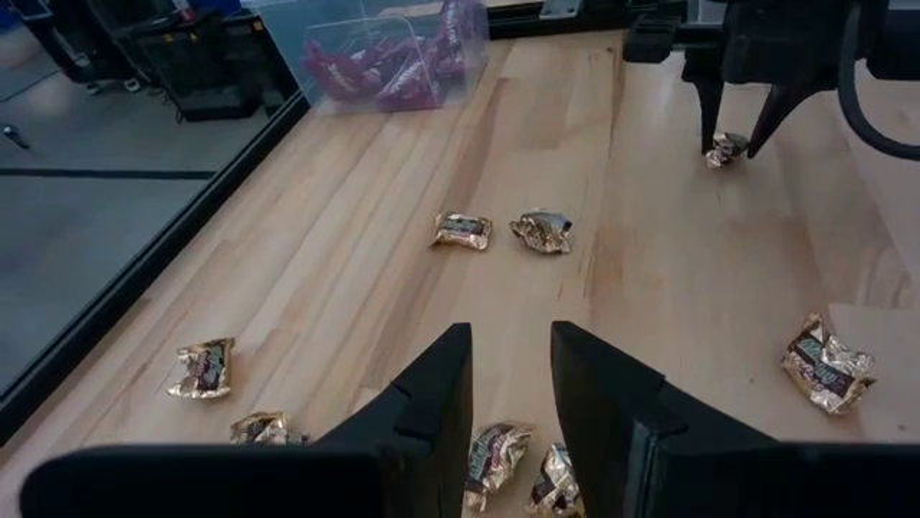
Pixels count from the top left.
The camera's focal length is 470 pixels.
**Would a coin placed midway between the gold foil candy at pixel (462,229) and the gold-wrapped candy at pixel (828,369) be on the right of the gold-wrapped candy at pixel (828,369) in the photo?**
no

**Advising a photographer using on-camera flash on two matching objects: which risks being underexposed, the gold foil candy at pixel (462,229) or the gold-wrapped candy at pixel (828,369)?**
the gold foil candy

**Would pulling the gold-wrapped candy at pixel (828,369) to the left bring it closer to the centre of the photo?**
yes

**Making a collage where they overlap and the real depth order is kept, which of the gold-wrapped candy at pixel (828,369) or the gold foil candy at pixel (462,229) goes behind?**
the gold foil candy

